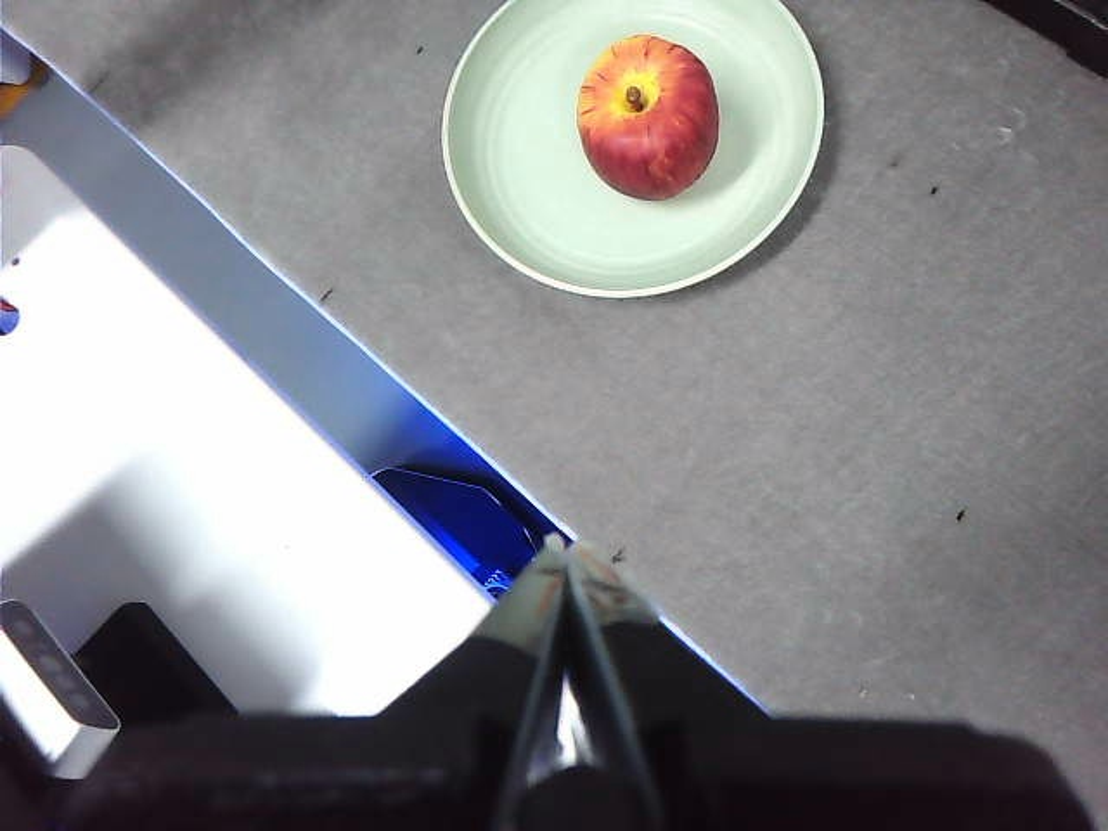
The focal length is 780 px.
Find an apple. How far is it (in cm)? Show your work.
Position in the image: (650, 116)
Edges: (577, 117), (719, 117)
Size in pixels = 719 - 577 = 142 px
True size ≈ 6.8 cm
Distance = focal length × true size / size in pixels = 780 × 6.8 / 142 = 37.4 cm
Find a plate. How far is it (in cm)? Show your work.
Position in the image: (521, 156)
Edges: (442, 148), (819, 148)
Size in pixels = 819 - 442 = 377 px
True size ≈ 20.0 cm
Distance = focal length × true size / size in pixels = 780 × 20.0 / 377 = 41.4 cm
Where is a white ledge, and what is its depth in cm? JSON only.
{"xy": [193, 502], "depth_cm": 42.0}
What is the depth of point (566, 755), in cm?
11.7
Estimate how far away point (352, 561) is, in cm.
40.2
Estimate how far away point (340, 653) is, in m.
0.393
